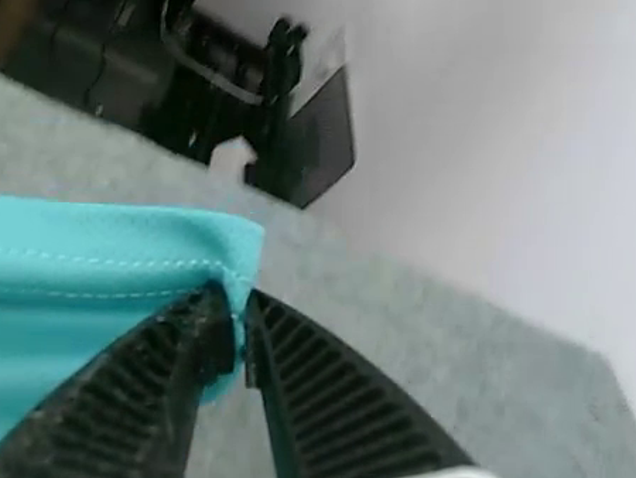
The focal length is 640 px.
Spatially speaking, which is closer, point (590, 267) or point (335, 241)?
point (335, 241)

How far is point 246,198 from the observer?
364 millimetres

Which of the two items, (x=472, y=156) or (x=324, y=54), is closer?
(x=472, y=156)

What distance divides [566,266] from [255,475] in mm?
408

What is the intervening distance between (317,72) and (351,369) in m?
1.117

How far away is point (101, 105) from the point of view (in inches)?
46.86

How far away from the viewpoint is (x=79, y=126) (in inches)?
12.57

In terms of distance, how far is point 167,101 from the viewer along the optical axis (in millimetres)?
1277

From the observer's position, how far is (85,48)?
123.7 centimetres

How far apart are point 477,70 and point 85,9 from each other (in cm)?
88.2

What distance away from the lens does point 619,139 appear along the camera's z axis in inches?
23.82

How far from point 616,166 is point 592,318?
142 mm

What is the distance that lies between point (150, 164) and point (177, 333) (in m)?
0.238

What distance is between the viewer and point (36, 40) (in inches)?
46.44

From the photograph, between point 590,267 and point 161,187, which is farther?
point 590,267

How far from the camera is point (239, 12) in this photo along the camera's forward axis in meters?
1.384

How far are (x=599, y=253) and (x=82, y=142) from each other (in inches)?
17.76

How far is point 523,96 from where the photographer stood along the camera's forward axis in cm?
71.9

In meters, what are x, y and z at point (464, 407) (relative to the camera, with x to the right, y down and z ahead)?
(0.081, 0.094, 0.377)

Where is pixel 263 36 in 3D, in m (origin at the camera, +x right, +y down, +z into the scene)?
(-0.119, -0.449, 1.390)

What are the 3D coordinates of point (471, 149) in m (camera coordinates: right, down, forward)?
(0.178, -0.105, 0.759)

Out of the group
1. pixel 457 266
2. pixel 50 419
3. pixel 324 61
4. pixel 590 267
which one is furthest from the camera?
pixel 324 61

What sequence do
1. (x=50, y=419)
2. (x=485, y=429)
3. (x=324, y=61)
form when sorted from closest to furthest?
(x=50, y=419), (x=485, y=429), (x=324, y=61)
